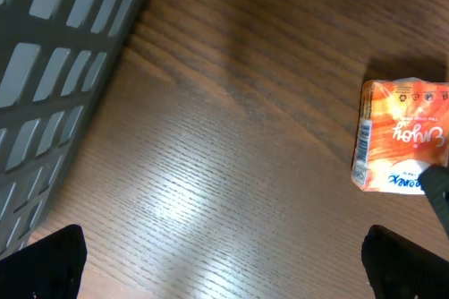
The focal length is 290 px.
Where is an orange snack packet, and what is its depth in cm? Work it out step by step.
Location: (409, 106)
Edges: (398, 192), (412, 78)
Size in pixels = sqrt((412 - 398)^2 + (192 - 78)^2) = 115 px
Real size ≈ 7.4 cm
Distance from the camera = focal length * real size / size in pixels = 290 * 7.4 / 115 = 18.7 cm
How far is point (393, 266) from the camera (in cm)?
7.8
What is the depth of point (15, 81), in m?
0.105
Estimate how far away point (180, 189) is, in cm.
23.5
